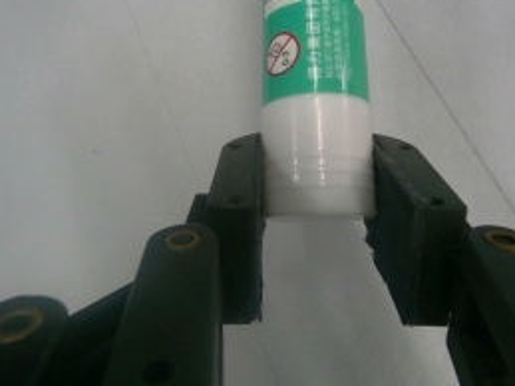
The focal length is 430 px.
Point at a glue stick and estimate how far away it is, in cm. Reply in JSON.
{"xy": [315, 112], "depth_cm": 8.6}
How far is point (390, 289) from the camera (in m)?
0.083
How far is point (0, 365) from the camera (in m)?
0.051
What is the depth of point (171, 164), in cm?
16.6
